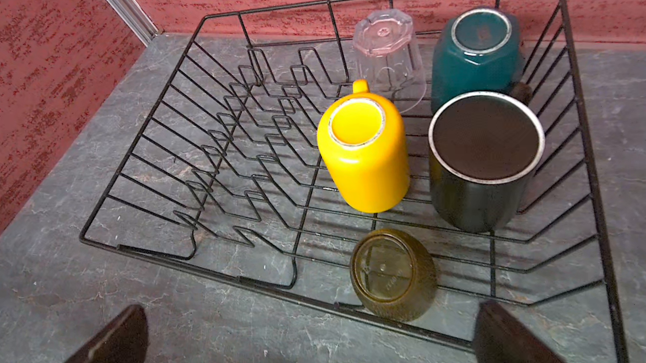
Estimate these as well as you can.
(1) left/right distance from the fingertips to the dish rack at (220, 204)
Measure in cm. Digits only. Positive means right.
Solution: -11.3
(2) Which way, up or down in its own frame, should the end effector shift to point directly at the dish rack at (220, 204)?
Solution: down
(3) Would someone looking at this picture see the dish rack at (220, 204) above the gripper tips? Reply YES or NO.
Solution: YES
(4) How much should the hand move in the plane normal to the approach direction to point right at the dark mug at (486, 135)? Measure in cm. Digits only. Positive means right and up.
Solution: [14.2, -3.1]
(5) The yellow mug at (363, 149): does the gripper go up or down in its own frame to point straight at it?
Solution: down
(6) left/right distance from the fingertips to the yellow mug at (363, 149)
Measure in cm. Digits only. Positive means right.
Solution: 5.1
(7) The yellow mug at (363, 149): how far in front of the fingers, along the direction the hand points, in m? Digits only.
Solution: 0.185
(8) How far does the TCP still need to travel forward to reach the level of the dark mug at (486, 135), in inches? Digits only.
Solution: 6.6
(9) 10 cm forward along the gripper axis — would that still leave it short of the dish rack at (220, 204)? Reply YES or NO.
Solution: YES
